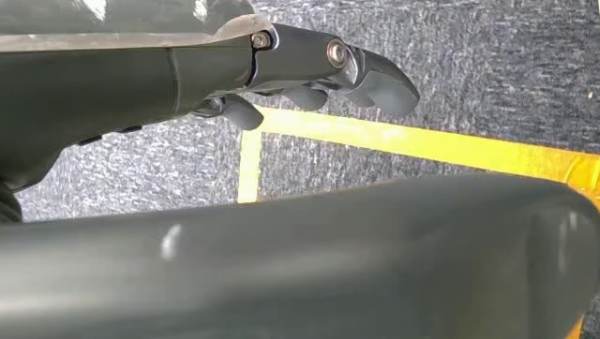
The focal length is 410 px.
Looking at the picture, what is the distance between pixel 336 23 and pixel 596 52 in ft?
1.134

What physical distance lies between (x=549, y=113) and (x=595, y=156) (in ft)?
0.249

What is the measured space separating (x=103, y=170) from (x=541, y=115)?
84.2 centimetres

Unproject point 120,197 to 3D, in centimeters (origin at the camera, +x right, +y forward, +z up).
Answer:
(-39.4, 88.5, -6.1)

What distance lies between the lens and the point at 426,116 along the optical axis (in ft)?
1.910

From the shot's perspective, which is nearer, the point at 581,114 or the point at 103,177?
the point at 581,114

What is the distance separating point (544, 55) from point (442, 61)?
4.92 inches

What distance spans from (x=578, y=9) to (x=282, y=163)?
0.461m

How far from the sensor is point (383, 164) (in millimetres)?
616

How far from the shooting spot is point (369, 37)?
23.75 inches

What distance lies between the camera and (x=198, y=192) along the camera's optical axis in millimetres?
795

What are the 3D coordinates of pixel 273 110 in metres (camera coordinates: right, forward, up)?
(-0.046, 0.689, 0.100)

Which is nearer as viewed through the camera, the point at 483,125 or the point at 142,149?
the point at 483,125

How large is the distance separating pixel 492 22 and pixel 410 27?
0.355 feet

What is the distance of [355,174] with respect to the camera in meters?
0.636

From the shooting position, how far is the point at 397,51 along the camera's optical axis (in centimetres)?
58.9

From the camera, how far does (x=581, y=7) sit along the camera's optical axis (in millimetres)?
490

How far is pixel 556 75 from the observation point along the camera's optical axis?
0.509 meters

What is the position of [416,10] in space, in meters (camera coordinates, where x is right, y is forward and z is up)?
(0.166, 0.571, 0.226)

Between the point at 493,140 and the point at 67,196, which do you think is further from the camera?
the point at 67,196

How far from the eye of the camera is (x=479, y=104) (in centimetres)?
55.1
